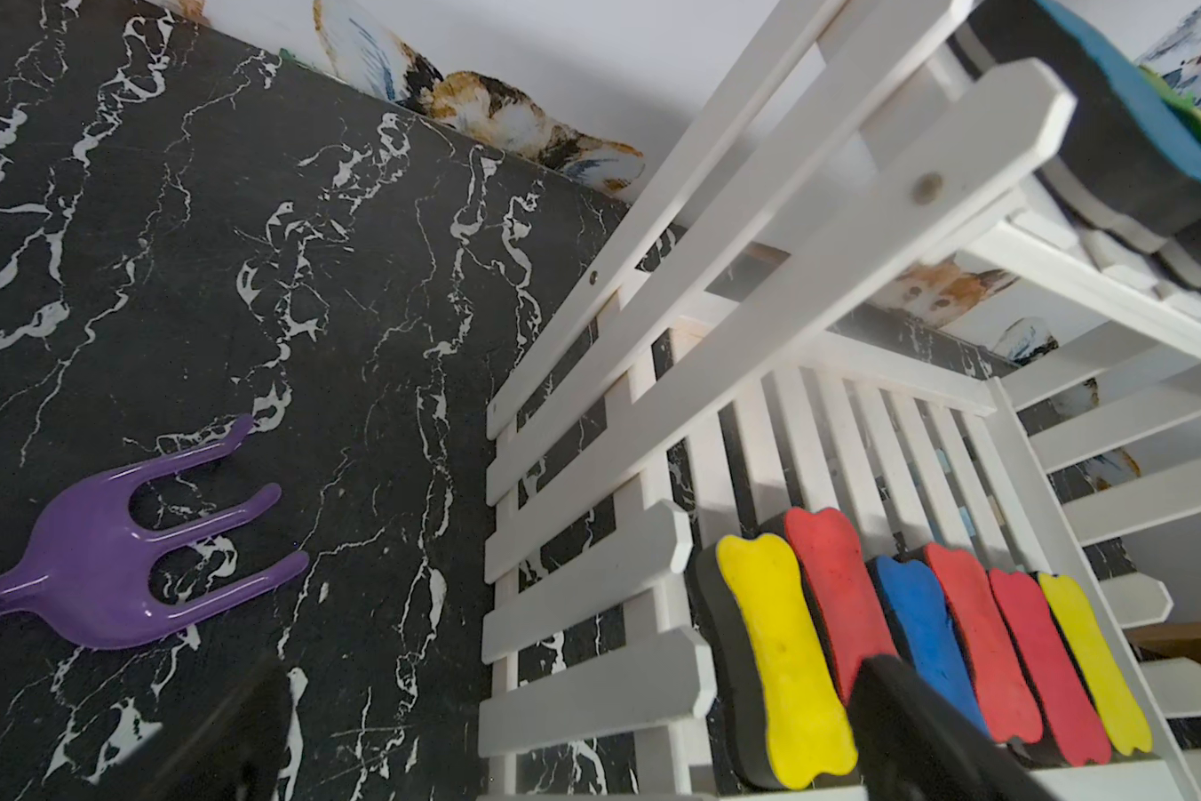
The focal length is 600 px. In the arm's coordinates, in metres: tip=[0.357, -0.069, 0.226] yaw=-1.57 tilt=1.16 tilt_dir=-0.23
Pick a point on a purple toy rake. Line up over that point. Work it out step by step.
Purple toy rake: at (80, 574)
Going straight down, the gripper lands at: (337, 771)
Gap right in the picture: about -0.112 m
Gap up in the picture: about 0.057 m
Picture right, in the arm's axes = (cos(yaw), sin(yaw)) = (cos(-1.57), sin(-1.57)) = (0.001, -1.000)
Picture up, in the arm's axes = (-sin(yaw), cos(yaw)) = (1.000, 0.001)
Move = gap right * picture right + gap up * picture up = -0.112 * (0.001, -1.000) + 0.057 * (1.000, 0.001) = (0.057, 0.112) m
Target = tip + move = (0.357, -0.069) + (0.057, 0.112) = (0.414, 0.043) m
Distance to move = sqrt(0.057^2 + 0.112^2) = 0.126 m
Already lined up (within 0.02 m)? 0.126 >= 0.02, so no
